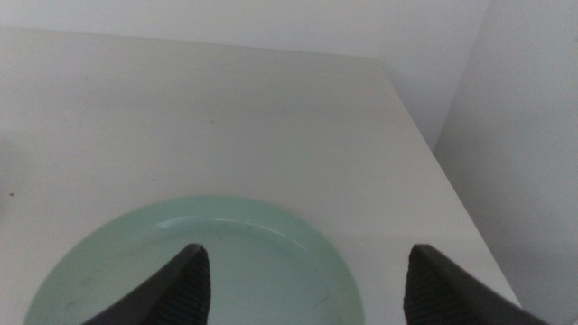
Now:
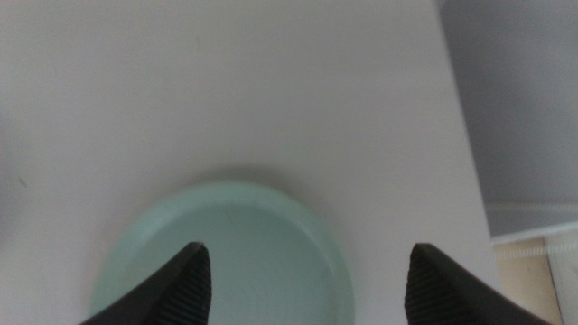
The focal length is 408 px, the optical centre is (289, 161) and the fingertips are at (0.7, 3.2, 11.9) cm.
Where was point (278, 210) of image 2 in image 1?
[274, 229]
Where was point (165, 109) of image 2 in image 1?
[172, 156]
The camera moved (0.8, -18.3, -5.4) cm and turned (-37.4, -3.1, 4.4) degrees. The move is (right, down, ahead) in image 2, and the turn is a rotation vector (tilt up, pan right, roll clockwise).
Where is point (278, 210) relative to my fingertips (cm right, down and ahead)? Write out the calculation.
Match in image 1: (274, 229)
Lens distortion: small
Without the rotation = (274, 229) rotated by (37.4, 3.1, -4.4) degrees = (291, -55)
Shift in y = -55 − 210 = -265 px
Pixels from centre = -55 − 161 = -216 px
Depth = (focal length × move down − pixels from centre × move ahead) / shift = (408 × (-18.3) − (-216) × (-5.4)) / (-265) = (-7466.4 − 1166.4) / (-265) = -8632.8 / (-265) = 32.6 cm
Right of the camera = (x − centre x) × depth / focal length = (278 − 289) × 32.6 / 408 = -0.9 cm
Down from the camera = (y − centre y) × depth / focal length = (210 − 161) × 32.6 / 408 = 3.9 cm
Offset = (right, down, depth) − fingertips = (-0.9, 3.9, 32.6) − (0.7, 3.2, 11.9) = (-1.6, 0.7, 20.7) cm
Is that point where the fingertips would close? no
